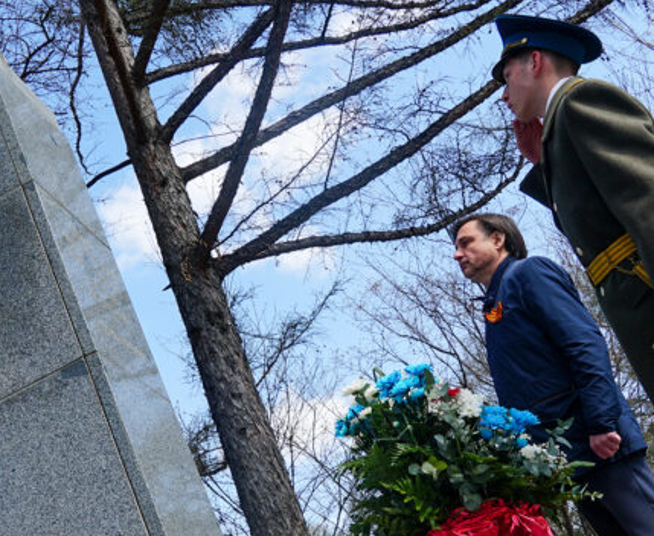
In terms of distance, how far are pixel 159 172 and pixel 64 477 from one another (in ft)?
13.9

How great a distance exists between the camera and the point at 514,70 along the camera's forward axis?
305 cm

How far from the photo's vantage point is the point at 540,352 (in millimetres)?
3323

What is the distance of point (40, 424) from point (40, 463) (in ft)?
0.36

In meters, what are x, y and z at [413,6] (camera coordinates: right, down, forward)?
(0.66, -1.99, 7.43)

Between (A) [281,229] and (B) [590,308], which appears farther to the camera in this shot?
(B) [590,308]

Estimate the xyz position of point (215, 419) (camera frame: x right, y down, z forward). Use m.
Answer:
(-0.71, 0.96, 6.27)

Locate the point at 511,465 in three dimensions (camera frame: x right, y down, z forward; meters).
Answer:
(0.50, 0.54, 2.73)

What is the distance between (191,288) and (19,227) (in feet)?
11.4

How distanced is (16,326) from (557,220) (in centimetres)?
166

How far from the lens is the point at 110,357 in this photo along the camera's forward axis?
2899 mm

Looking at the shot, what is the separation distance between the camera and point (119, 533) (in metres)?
2.65

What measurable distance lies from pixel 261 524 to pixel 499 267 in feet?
9.55

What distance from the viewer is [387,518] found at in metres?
2.79

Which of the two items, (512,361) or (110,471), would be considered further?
(512,361)

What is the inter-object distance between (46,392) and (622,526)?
172 cm

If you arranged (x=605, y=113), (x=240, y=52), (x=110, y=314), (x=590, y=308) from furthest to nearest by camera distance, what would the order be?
(x=590, y=308) > (x=240, y=52) > (x=110, y=314) > (x=605, y=113)

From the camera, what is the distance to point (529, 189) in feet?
10.8

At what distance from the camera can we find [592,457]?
122 inches

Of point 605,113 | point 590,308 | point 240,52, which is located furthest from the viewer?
point 590,308

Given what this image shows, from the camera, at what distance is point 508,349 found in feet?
11.2

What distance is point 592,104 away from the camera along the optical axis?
8.73ft

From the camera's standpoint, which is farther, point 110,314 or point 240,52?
point 240,52
